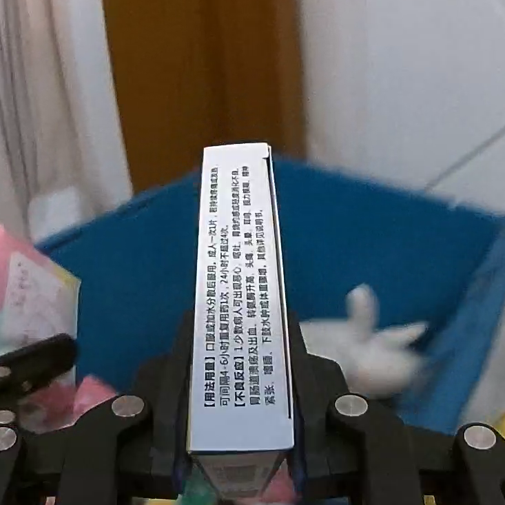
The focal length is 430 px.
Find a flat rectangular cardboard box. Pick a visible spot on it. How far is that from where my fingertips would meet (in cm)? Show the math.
Where the fingertips would meet: pixel (243, 326), depth ≈ 12.9 cm
Flat rectangular cardboard box: pixel (242, 293), depth ≈ 9.8 cm
Ahead = object depth − fingertip depth = 9.8 − 12.9 = -3.1 cm
Right of the fingertips ≈ -0.1 cm
Down from the fingertips ≈ -1.7 cm
Total distance = √(ahead² + right² + down²) = √((-3.1)² + (-0.1)² + (-1.7)²) = 3.5 cm
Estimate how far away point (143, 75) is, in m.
0.808
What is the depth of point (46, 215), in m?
1.297
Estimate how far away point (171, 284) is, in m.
0.528
